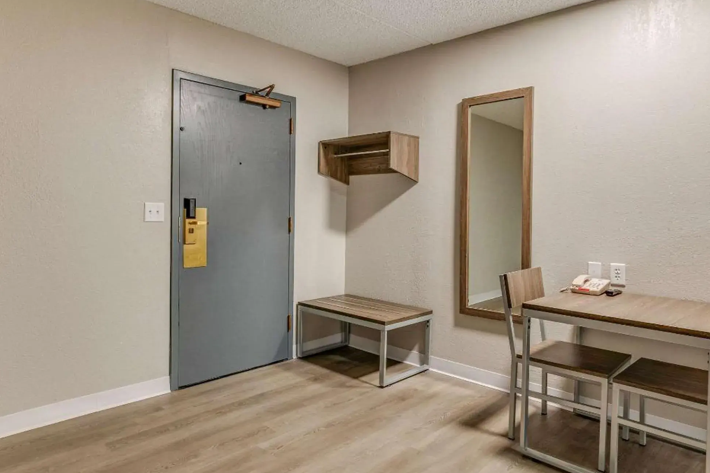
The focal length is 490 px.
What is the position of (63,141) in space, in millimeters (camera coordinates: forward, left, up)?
(2580, 1583, 518)

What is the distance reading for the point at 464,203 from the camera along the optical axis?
3.39 m

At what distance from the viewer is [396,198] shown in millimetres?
3833

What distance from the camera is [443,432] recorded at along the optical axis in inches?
104

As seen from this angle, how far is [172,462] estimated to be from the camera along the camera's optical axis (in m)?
2.27

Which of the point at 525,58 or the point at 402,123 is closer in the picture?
the point at 525,58

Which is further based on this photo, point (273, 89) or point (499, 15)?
point (273, 89)

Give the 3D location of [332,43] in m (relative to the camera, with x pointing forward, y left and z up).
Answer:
(3.56, 0.17, 1.43)

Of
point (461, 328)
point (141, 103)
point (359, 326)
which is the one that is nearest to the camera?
point (141, 103)

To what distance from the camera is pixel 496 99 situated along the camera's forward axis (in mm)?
3210

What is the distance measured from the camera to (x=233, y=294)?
11.2 feet

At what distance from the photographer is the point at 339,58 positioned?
154 inches

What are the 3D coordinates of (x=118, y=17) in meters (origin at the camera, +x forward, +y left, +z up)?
(2.76, 1.38, 1.28)

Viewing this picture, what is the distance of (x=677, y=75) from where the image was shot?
100 inches

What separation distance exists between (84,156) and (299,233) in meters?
1.65

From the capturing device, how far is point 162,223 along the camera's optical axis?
3018 millimetres

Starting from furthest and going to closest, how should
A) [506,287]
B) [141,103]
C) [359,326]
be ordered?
[359,326]
[141,103]
[506,287]

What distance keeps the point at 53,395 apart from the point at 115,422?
1.18 ft

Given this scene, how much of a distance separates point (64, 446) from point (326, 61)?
319 centimetres

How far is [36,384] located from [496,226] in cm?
286

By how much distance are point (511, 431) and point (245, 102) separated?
2643mm

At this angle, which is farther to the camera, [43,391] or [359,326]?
[359,326]

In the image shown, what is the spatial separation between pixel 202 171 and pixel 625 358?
2656 mm
